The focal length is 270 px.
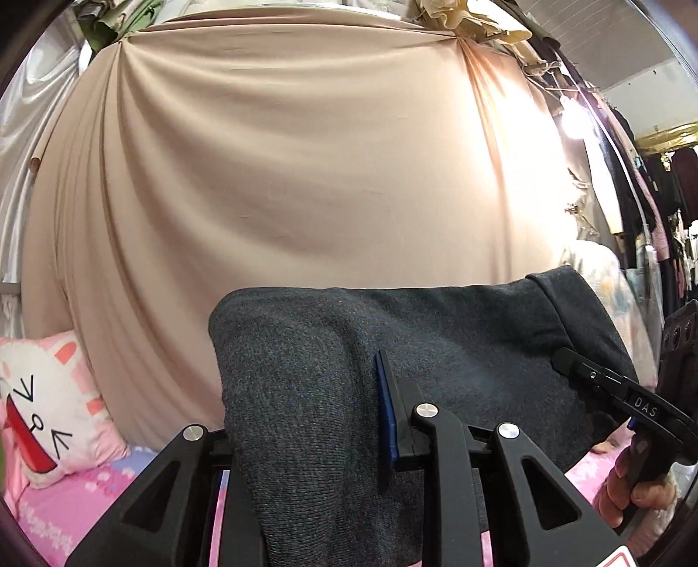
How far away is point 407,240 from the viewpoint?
502mm

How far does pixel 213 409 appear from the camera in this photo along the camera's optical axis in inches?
18.33

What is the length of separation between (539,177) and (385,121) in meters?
0.506

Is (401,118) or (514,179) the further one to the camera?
(514,179)

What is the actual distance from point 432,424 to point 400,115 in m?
0.576

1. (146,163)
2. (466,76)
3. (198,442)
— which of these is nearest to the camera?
(198,442)

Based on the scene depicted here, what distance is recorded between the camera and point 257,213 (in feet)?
1.418

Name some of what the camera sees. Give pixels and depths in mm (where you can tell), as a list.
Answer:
- beige curtain [306, 175]: 439 mm
- dark grey pants [332, 375]
- cat-face pillow [48, 401]

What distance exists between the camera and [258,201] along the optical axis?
0.429 metres

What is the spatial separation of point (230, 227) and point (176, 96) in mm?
345

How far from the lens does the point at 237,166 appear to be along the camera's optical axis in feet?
1.351

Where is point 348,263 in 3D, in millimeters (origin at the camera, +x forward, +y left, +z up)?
(477, 4, 52)

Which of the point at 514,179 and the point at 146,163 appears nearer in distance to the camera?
the point at 146,163

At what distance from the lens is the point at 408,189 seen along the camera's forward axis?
49.1cm

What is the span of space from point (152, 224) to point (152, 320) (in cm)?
18.3

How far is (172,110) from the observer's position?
0.364m

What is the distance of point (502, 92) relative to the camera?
538 mm

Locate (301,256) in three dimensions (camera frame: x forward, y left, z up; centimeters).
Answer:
(45.6, 8.4, 6.3)
